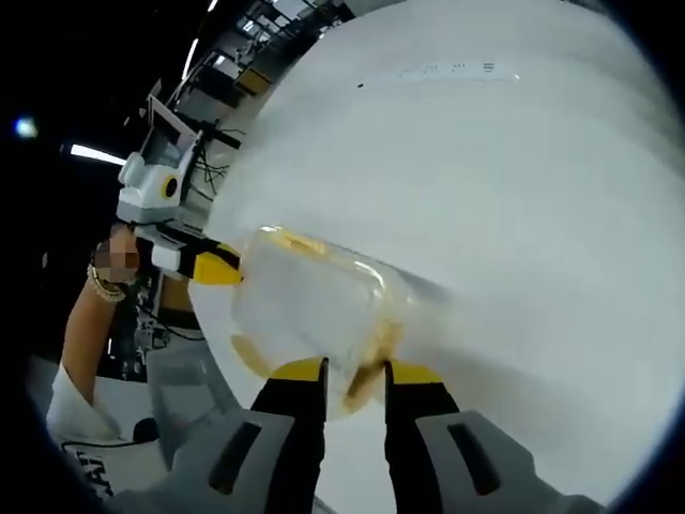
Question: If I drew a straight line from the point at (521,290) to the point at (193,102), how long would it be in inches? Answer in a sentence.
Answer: The distance separating the point at (521,290) and the point at (193,102) is roughly 259.4 inches.

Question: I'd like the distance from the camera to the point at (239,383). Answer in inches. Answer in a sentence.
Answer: The estimated depth of the point at (239,383) from the camera is 12.5 inches.

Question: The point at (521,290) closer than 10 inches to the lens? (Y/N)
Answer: Y

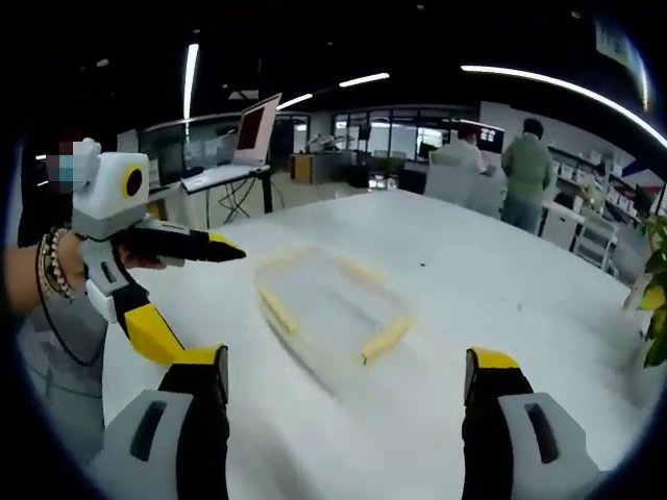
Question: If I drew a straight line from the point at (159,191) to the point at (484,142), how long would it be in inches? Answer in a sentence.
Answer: The distance separating the point at (159,191) and the point at (484,142) is roughly 150.5 inches.

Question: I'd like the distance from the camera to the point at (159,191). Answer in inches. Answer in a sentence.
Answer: The estimated depth of the point at (159,191) from the camera is 53.6 inches.

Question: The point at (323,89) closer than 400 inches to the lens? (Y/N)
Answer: Y

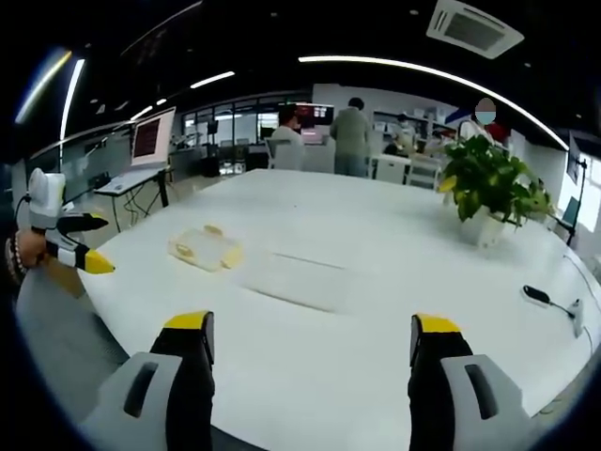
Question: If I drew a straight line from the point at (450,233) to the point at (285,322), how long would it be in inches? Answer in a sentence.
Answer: The distance separating the point at (450,233) and the point at (285,322) is roughly 22.3 inches.

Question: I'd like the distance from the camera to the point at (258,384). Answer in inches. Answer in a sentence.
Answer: The estimated depth of the point at (258,384) from the camera is 6.6 inches.

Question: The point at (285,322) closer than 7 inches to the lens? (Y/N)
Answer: N

